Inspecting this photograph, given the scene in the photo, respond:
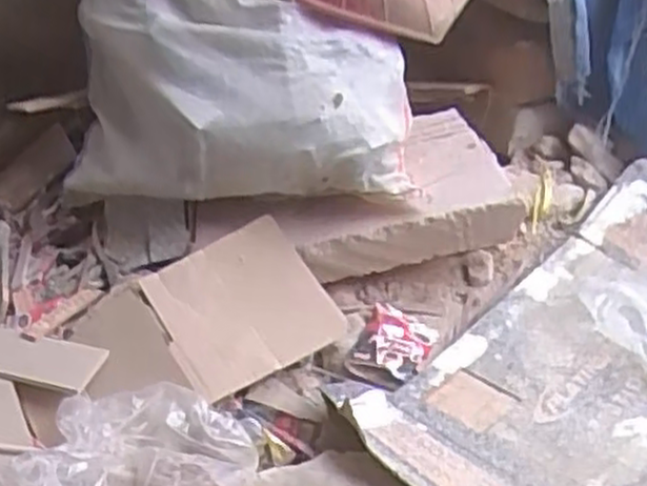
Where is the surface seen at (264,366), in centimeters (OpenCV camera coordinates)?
(-6.5, 13.6, 88.7)

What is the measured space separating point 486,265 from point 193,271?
1.259 ft

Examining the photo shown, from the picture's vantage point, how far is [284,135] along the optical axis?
0.967 m

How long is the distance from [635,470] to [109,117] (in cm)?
76.4

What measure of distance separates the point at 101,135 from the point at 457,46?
511mm

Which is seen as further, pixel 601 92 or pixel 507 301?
pixel 601 92

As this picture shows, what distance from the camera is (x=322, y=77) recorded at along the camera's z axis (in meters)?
0.989

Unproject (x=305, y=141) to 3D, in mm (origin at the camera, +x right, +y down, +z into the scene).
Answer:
(-22, -117, 960)

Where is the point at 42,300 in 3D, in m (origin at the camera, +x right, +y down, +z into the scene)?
(-0.372, 0.075, 1.047)

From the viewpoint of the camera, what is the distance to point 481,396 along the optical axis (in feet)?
3.009

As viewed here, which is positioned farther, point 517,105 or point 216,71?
point 517,105

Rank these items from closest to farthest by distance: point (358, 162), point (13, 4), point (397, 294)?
1. point (358, 162)
2. point (397, 294)
3. point (13, 4)

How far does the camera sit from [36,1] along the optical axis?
4.007 ft

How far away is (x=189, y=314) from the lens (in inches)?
36.95

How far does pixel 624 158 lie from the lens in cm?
116.8

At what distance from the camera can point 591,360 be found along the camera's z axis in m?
0.969

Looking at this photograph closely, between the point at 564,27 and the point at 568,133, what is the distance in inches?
6.50

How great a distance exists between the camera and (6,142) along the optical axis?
128.9 centimetres

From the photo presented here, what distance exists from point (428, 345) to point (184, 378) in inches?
11.74

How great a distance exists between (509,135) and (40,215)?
70.2 centimetres

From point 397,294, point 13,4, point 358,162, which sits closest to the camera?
point 358,162

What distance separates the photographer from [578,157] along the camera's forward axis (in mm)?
1202

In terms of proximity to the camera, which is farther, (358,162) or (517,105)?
(517,105)
